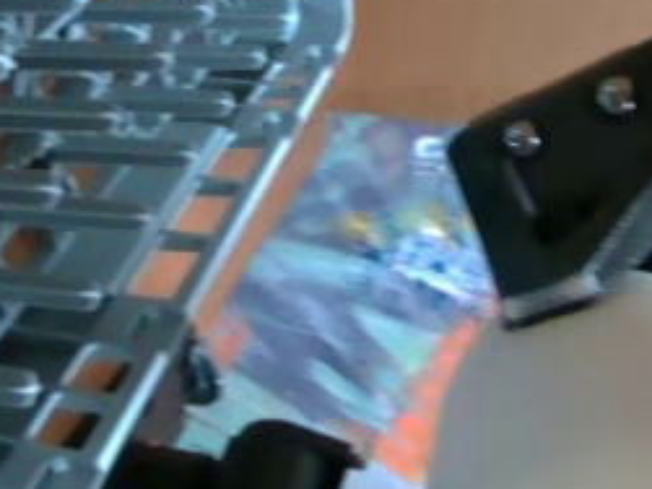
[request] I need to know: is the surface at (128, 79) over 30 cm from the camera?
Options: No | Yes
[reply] Yes
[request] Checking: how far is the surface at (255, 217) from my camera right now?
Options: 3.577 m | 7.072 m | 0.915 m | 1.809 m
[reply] 0.915 m
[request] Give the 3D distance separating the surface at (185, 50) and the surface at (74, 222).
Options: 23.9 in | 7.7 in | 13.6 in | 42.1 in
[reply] 7.7 in
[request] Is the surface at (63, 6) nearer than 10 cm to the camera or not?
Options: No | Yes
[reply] No
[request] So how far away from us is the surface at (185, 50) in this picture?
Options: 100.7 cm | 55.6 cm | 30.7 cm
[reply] 55.6 cm
